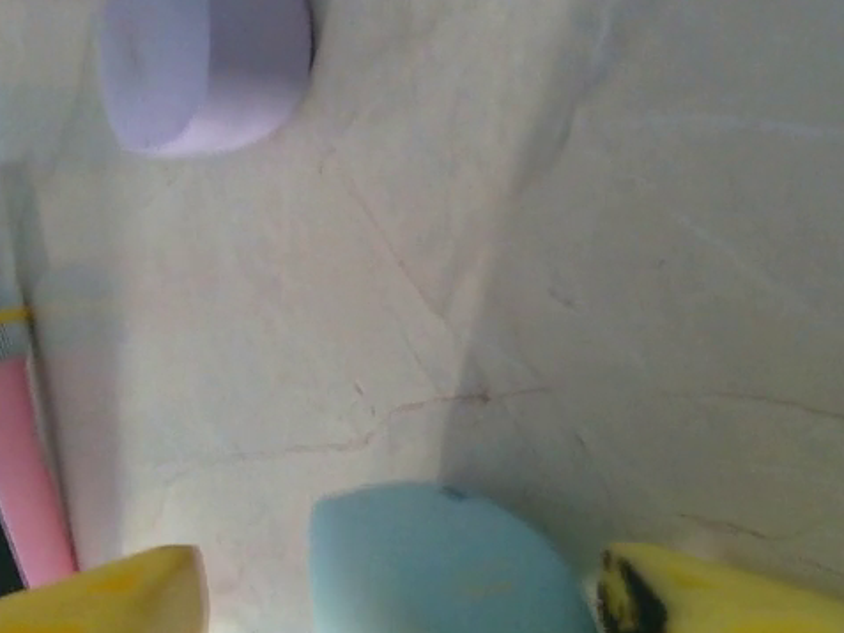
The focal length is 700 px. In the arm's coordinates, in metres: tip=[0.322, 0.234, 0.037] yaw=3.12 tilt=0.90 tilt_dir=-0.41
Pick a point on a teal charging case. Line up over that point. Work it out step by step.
Teal charging case: at (452, 617)
Where the gripper would land: (401, 580)
Error right in the picture ≈ 0.009 m
Error up in the picture ≈ -0.001 m
Picture right, in the arm's axes = (cos(yaw), sin(yaw)) = (cos(3.12), sin(3.12)) = (-1.000, 0.022)
Picture up, in the arm's axes = (-sin(yaw), cos(yaw)) = (-0.022, -1.000)
Move = error right * picture right + error up * picture up = 0.009 * (-1.000, 0.022) + (-0.001) * (-0.022, -1.000) = (-0.009, 0.001) m
Target = tip + move = (0.322, 0.234) + (-0.009, 0.001) = (0.313, 0.235) m
Length of the move = sqrt((-0.009)^2 + 0.001^2) = 0.009 m
Lined up already (within 0.02 m)? 0.009 < 0.02, so yes
